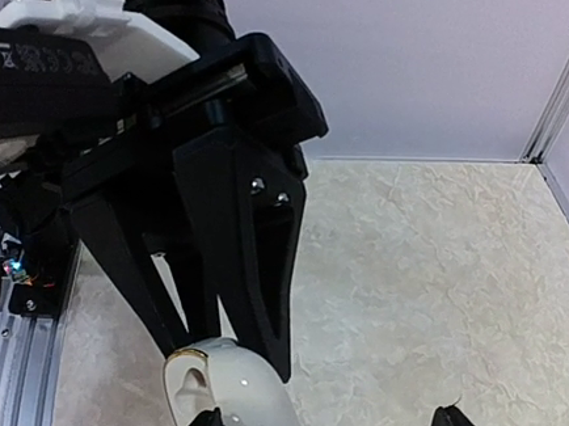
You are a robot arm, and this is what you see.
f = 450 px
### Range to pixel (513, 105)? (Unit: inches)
Approximately 25.9 inches

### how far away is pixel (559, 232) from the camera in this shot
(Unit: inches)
Approximately 23.1 inches

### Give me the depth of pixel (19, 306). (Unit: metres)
Approximately 0.454 metres

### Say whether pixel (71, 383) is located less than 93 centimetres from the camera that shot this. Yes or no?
Yes

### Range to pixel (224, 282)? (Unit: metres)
Approximately 0.128 metres

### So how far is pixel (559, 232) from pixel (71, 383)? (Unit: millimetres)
Approximately 679 millimetres

